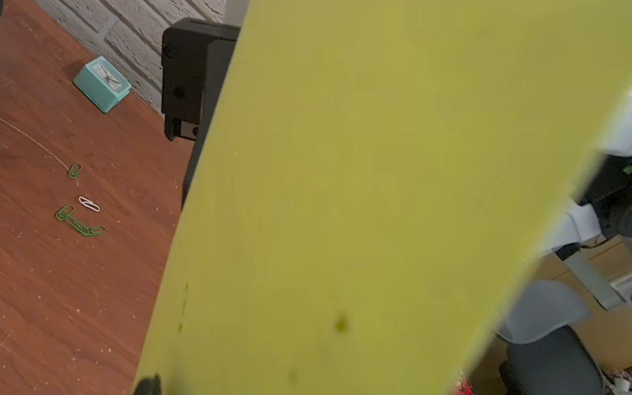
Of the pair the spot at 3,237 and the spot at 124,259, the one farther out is the spot at 124,259.
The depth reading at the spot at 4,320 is 291 millimetres.
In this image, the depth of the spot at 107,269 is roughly 397 millimetres.
